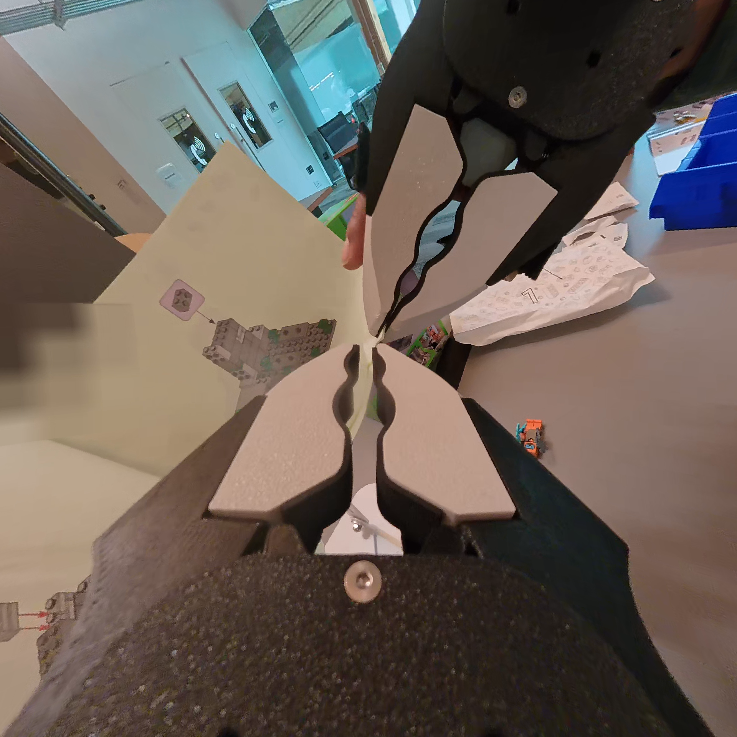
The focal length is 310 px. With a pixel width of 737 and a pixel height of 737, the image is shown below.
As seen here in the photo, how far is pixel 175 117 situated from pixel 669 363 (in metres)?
5.576

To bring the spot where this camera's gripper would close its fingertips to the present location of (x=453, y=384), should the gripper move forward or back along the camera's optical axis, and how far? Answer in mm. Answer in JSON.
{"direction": "forward", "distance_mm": 320}

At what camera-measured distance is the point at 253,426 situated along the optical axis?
0.083 m

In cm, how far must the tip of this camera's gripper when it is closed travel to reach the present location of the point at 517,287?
47.1

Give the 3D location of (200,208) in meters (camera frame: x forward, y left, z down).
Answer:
(0.194, 0.105, -0.100)

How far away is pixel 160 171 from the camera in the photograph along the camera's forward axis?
3.863m

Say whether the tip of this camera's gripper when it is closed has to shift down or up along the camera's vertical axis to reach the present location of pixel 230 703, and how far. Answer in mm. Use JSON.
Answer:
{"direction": "down", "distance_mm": 50}

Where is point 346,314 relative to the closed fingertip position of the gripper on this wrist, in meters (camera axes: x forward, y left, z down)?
(0.078, 0.014, -0.030)

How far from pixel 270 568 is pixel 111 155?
5.103m

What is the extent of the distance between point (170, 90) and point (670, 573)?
5843 millimetres

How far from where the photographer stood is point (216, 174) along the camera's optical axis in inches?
7.38

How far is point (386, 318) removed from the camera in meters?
0.148

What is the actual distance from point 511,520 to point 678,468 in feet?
1.082

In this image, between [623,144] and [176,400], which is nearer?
[623,144]

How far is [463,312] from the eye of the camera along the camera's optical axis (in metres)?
0.537

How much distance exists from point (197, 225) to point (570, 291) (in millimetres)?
491

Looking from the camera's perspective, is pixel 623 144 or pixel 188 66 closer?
pixel 623 144

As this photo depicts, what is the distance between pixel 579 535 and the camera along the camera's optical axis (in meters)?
0.060

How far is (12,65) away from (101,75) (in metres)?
0.717

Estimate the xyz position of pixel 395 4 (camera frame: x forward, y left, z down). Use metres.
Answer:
(4.832, -0.417, -5.689)

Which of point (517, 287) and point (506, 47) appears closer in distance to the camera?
point (506, 47)

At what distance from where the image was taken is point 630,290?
39.1 cm

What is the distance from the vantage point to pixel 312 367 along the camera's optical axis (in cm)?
10.8

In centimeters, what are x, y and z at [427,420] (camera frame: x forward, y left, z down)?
(8.7, -1.7, 1.4)

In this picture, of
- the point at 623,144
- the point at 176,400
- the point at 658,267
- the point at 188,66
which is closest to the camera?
the point at 623,144

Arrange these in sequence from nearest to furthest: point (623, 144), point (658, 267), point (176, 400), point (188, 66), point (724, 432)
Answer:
point (623, 144)
point (176, 400)
point (724, 432)
point (658, 267)
point (188, 66)

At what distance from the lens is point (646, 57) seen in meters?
0.095
